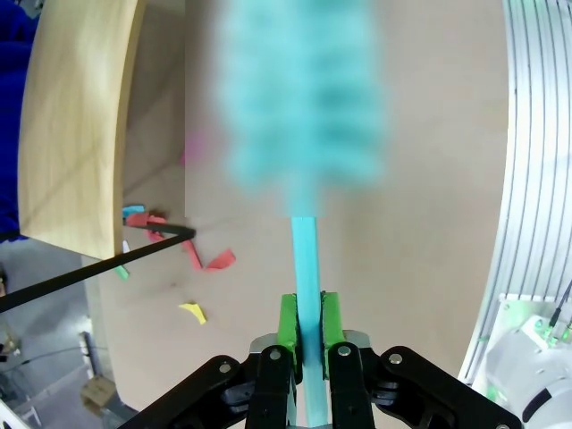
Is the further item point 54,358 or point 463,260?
point 54,358

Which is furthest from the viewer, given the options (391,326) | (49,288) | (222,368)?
(391,326)

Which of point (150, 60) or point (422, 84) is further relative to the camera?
point (150, 60)

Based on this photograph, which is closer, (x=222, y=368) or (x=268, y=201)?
(x=222, y=368)

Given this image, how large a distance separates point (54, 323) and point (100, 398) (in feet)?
2.41

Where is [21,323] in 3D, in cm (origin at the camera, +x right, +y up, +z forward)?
(-245.1, -94.1, 212.3)

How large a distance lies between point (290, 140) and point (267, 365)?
0.252 ft

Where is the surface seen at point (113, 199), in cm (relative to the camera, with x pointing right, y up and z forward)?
(-16.6, 1.9, 27.7)

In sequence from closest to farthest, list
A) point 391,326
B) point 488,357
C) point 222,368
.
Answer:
point 222,368 < point 391,326 < point 488,357

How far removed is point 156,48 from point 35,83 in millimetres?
195

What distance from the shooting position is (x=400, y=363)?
0.328ft

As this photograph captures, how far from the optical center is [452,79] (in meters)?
0.33

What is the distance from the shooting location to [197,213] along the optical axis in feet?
1.42

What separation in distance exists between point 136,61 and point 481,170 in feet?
1.69

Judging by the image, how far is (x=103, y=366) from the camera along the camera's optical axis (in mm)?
1827

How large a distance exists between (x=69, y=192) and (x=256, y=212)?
229mm

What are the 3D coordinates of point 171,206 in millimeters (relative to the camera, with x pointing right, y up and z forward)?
(-169, 20, 444)

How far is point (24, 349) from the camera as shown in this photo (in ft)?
6.07

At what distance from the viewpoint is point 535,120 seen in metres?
0.42

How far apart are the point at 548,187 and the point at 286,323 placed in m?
0.55

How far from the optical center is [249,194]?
0.41 metres

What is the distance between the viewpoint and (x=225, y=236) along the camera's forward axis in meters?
0.43

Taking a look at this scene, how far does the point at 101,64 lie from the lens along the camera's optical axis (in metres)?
0.26
